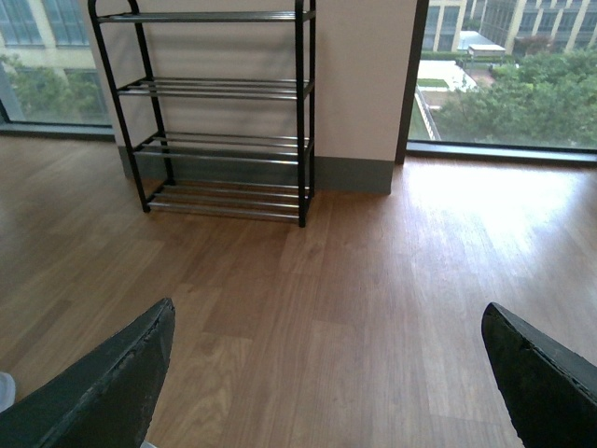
Which is closer to the camera if you compare the surface at (572, 262) and the surface at (460, 110)? Answer in JSON. -> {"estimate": "surface at (572, 262)"}
What's the range from the camera to the surface at (287, 370), in millimeters? Roughly is fine. Answer in JSON. -> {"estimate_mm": 681}
the depth at the surface at (557, 406), in millimeters? Roughly is fine. Answer in JSON. -> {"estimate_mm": 74}
What's the spatial distance between the surface at (287, 370) and the surface at (557, 406), in millimeters? Roughly is fine. Answer in JSON. -> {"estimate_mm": 651}
More than 2000 millimetres between the camera and the surface at (534, 113)? Answer in JSON. -> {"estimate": false}
What is the distance between the camera and the surface at (487, 120), in millimeters? Roughly is fine. Answer in JSON. -> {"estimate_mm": 1534}
If I'm looking through this camera, how far away is the surface at (506, 329), in millimeters? Roughly is fine. Answer in JSON. -> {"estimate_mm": 89}
